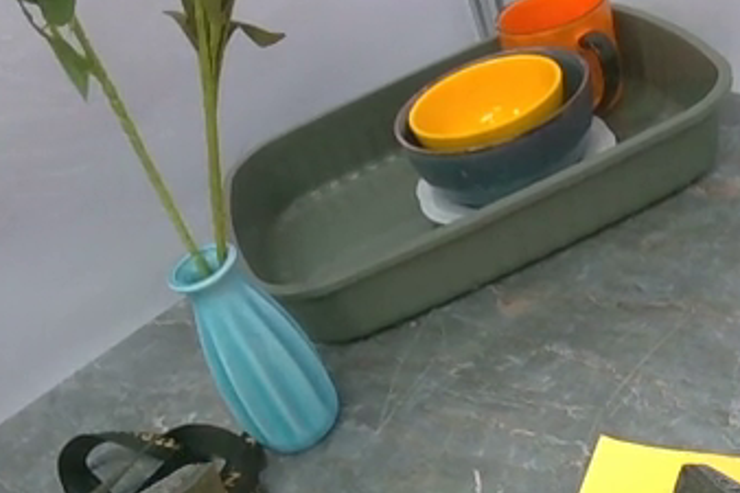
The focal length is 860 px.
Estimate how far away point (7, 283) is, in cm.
67.0
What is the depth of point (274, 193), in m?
0.706
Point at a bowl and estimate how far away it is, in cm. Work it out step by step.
Pixel: (484, 104)
Edges: (410, 128), (562, 78)
Size in the image = sqrt((562 - 410)^2 + (128 - 78)^2) = 160 px
Real size ≈ 11.0 cm
Distance from the camera = focal length * real size / size in the image = 860 * 11.0 / 160 = 59.1 cm
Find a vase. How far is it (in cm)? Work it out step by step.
Pixel: (270, 375)
Edges: (211, 373), (297, 325)
Size in the image = sqrt((297 - 211)^2 + (373 - 325)^2) = 98 px
Real size ≈ 5.3 cm
Distance from the camera = focal length * real size / size in the image = 860 * 5.3 / 98 = 46.5 cm
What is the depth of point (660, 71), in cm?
64.3
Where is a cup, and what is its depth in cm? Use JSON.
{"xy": [565, 14], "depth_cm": 65.5}
